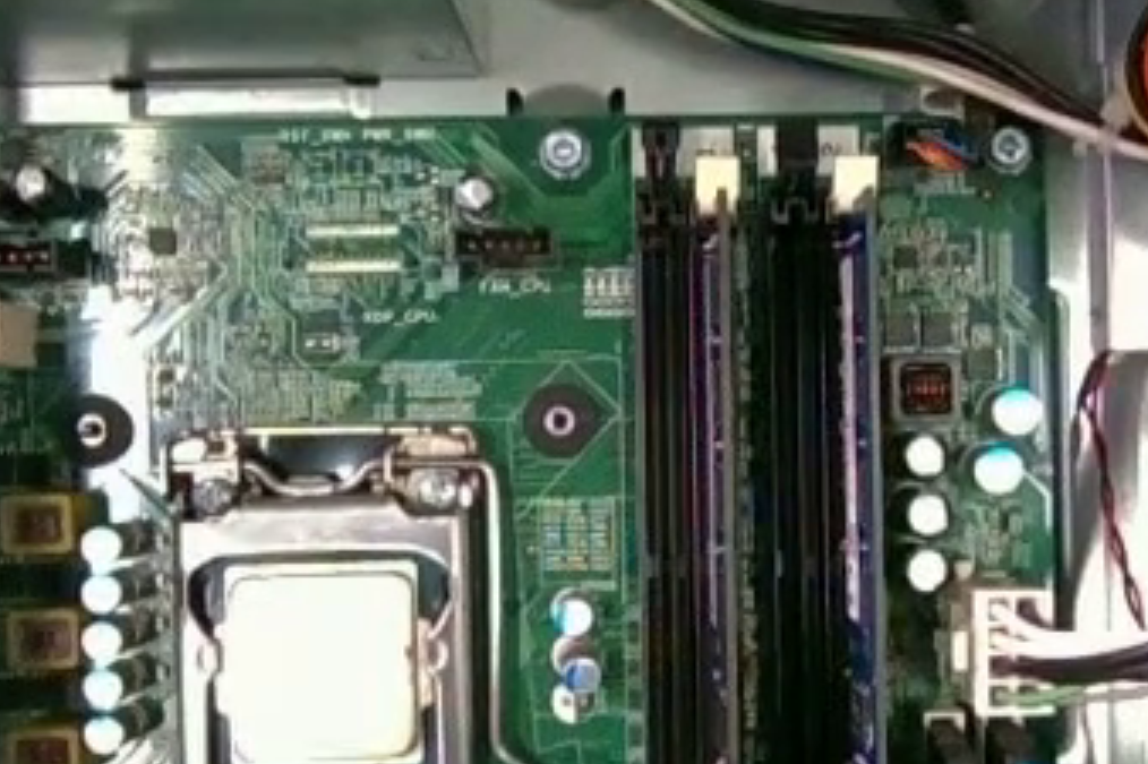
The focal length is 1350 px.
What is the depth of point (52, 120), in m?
0.226
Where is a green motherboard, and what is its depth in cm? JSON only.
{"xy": [15, 432], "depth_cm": 21.6}
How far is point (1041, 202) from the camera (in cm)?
22.2
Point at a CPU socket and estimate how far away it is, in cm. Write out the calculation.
Pixel: (331, 548)
Opposite edges: (185, 641), (477, 641)
Size in the image = 477 − 185 = 292 px
Physical size ≈ 4.6 cm
Depth = focal length × physical size ÷ size in the image = 1350 × 4.6 ÷ 292 = 21.3 cm
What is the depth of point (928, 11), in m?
0.231
